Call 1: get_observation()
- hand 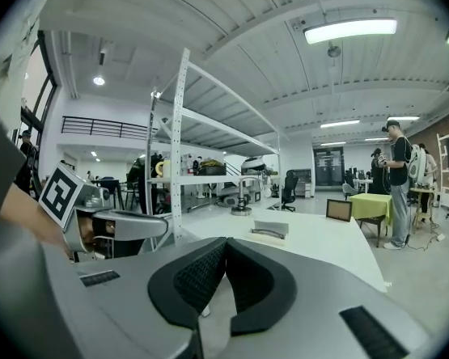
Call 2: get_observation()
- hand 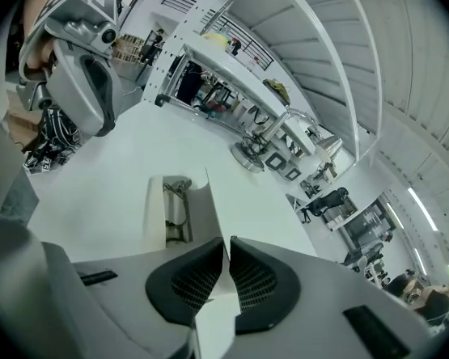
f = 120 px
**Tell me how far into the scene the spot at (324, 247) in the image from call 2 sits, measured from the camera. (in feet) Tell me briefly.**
I'd estimate 7.1 ft.

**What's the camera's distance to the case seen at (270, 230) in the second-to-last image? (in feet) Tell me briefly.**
I'd say 1.5 ft.

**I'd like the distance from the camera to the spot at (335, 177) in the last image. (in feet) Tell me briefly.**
Roughly 3.8 ft.

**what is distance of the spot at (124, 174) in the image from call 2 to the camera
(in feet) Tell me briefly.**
The spot at (124, 174) in the image from call 2 sits about 0.5 ft away.

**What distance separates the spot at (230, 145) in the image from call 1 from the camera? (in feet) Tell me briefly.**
5.1 ft from the camera.

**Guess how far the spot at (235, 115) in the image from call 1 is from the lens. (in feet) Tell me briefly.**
That's 5.0 ft.

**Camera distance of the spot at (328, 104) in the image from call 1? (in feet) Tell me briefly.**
About 7.6 ft from the camera.

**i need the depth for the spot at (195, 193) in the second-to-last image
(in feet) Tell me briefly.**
I'd say 15.2 ft.

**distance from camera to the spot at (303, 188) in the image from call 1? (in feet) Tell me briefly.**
14.7 ft from the camera.

